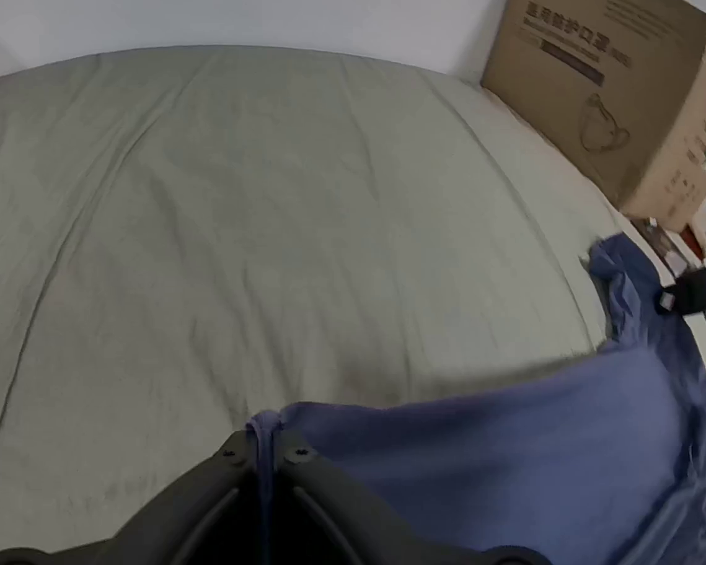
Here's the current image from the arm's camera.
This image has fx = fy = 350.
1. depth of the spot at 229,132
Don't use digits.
thirty-eight centimetres
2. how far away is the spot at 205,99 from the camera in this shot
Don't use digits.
forty-three centimetres
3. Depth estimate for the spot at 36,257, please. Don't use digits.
twenty centimetres
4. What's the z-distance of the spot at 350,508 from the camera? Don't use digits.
seven centimetres
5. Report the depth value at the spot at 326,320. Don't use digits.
twenty-four centimetres
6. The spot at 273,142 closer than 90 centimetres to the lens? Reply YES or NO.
YES
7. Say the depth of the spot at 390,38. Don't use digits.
eighty centimetres
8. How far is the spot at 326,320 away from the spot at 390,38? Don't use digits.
eighty-eight centimetres
